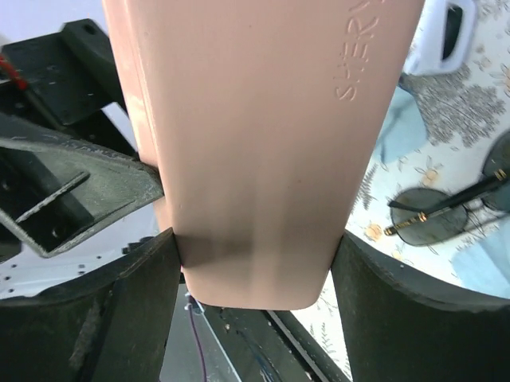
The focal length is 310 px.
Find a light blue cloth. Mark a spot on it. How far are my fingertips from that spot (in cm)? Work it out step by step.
Where the fingertips would meet: at (254, 235), depth ≈ 14.9 cm
Light blue cloth: at (402, 134), depth ≈ 30.7 cm
Forward = object depth − fingertip depth = 30.7 − 14.9 = 15.8 cm
Right of the fingertips ≈ 14.5 cm
Down from the fingertips ≈ -7.8 cm
Straight-line distance = √(forward² + right² + down²) = √(15.8² + 14.5² + (-7.8)²) = 22.8 cm
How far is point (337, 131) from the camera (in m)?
0.092
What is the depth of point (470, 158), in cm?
25.8
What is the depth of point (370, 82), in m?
0.083
